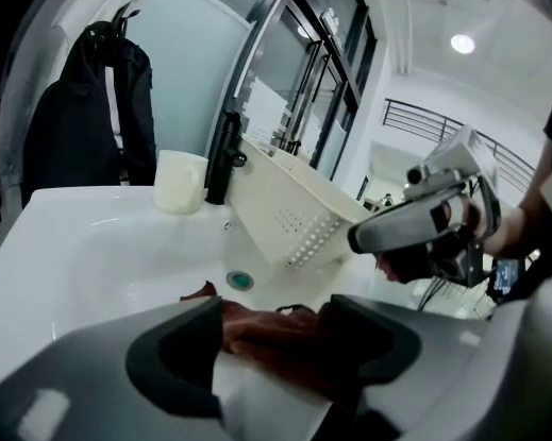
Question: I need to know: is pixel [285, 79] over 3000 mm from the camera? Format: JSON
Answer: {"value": false}

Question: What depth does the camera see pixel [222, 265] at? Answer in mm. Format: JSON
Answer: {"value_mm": 333}

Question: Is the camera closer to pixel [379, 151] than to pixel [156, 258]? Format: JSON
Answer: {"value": false}

